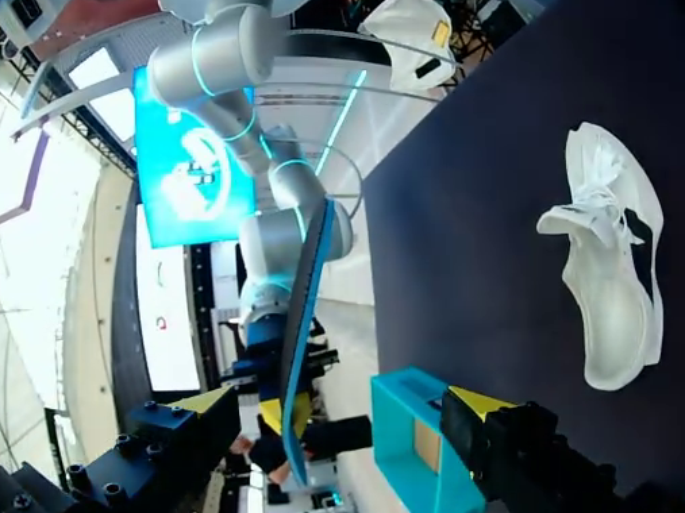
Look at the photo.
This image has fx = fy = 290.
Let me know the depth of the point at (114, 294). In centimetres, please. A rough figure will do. 436 centimetres from the camera.
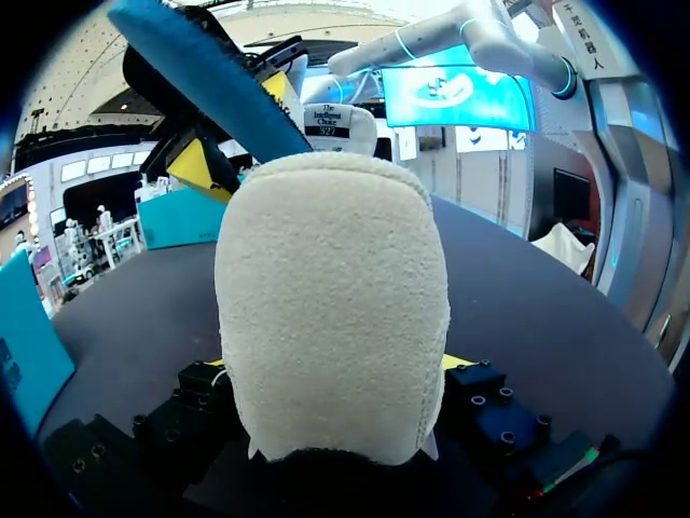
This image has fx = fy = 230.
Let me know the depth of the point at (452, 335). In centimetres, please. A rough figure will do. 16 centimetres from the camera.
